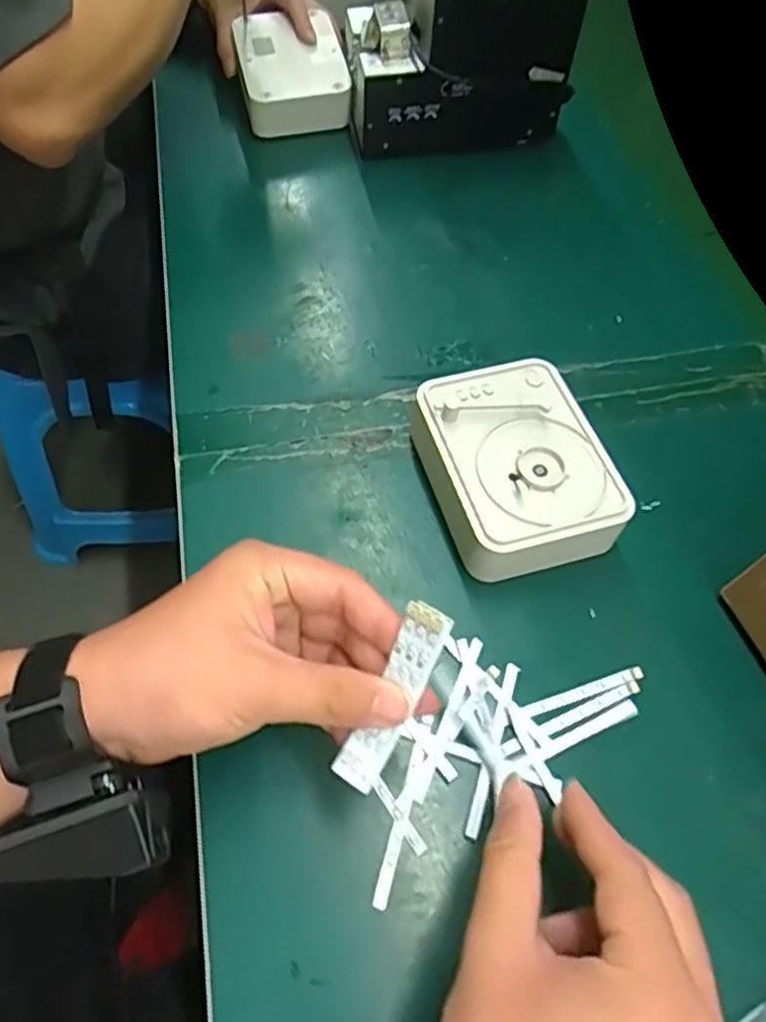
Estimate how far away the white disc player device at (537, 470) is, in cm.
43.9
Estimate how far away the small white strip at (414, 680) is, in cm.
30.3
